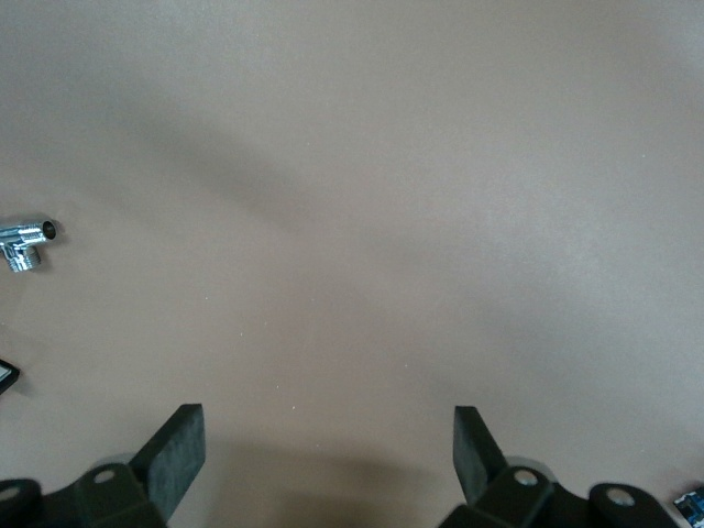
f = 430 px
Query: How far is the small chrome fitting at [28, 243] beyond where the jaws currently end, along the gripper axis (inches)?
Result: about 6.4 inches
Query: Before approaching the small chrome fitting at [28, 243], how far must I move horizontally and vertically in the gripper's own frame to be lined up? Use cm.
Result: left 23.8 centimetres / up 6.7 centimetres
